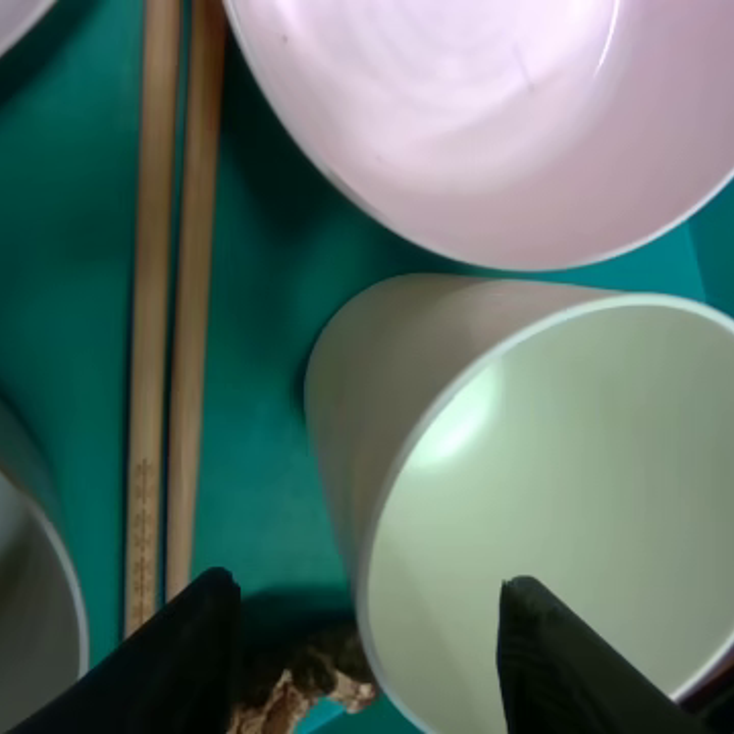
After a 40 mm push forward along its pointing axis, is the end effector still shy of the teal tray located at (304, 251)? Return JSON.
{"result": true}

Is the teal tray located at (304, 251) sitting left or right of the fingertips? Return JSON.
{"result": "left"}

